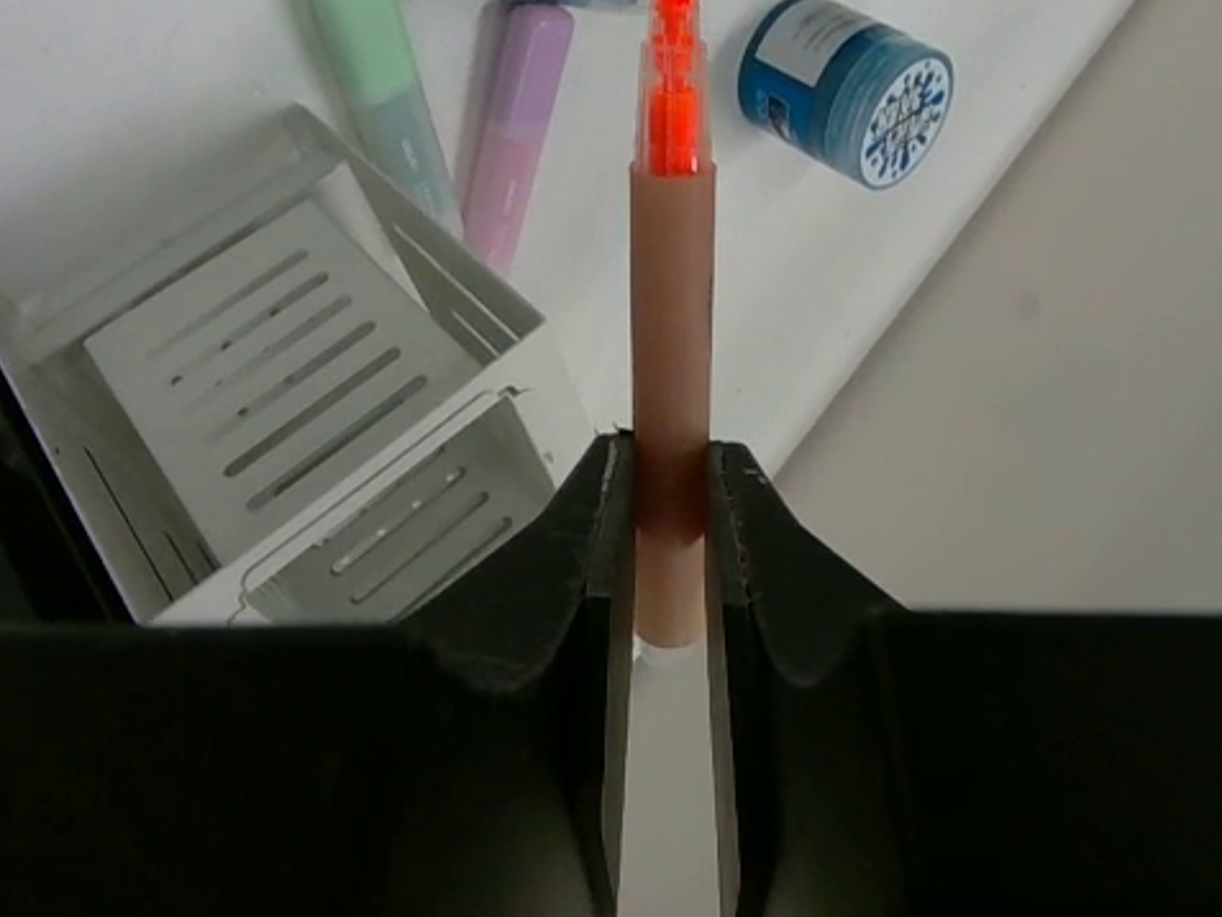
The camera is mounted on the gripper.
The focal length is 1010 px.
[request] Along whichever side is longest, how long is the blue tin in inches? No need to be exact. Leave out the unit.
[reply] 4
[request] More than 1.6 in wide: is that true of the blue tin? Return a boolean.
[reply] True
